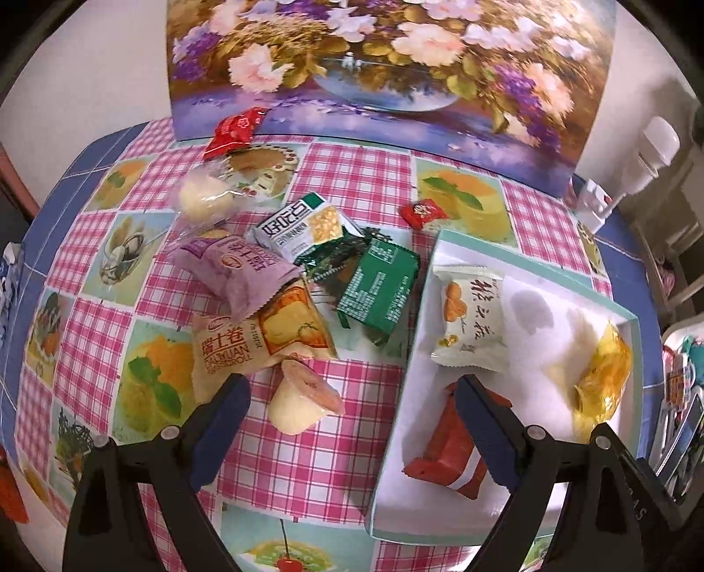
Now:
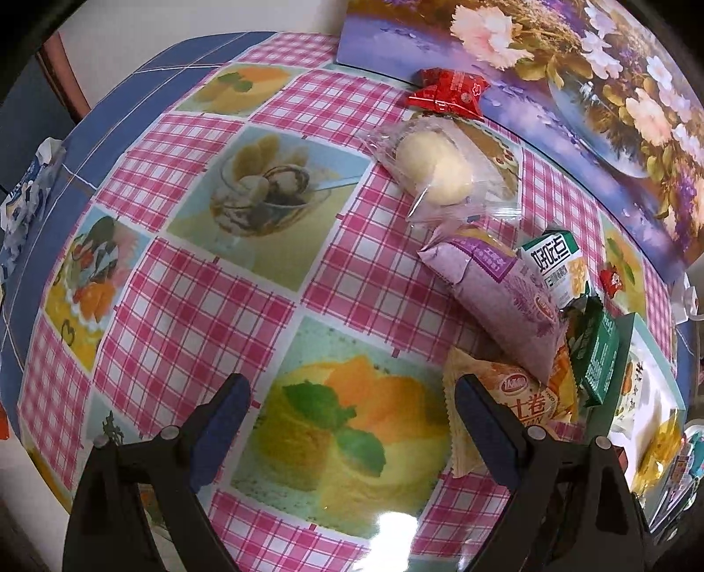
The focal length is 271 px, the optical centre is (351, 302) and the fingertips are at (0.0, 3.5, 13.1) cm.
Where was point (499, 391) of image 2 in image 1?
[207, 330]
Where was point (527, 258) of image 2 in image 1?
[256, 232]
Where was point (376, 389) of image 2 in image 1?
[169, 353]
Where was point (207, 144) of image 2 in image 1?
[99, 233]
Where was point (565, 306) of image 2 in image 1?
[299, 255]
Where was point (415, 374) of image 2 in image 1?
[188, 339]
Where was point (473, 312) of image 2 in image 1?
[207, 285]
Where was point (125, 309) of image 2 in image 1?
[65, 343]
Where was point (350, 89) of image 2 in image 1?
[178, 161]
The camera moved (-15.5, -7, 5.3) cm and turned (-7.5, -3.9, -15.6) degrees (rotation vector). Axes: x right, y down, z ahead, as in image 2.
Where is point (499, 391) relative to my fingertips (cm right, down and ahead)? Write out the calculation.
Match in image 1: (207, 330)
Lens distortion: too large to triangulate
Estimated depth ≈ 11.2 cm
Right of the camera ≈ 7.2 cm
Down from the camera ≈ 4.3 cm
Offset = (right, down, depth) - fingertips = (7.2, 4.3, 11.2) - (0.0, 3.5, 13.1) = (7.2, 0.8, -1.9) cm
If I closed now, would that point be between the fingertips? no
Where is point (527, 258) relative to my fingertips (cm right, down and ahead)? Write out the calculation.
Match in image 1: (256, 232)
Lens distortion: too large to triangulate
Estimated depth ≈ 14.6 cm
Right of the camera ≈ 11.4 cm
Down from the camera ≈ -2.8 cm
Offset = (right, down, depth) - fingertips = (11.4, -2.8, 14.6) - (0.0, 3.5, 13.1) = (11.4, -6.3, 1.5) cm
If I closed now, would that point be between the fingertips? no
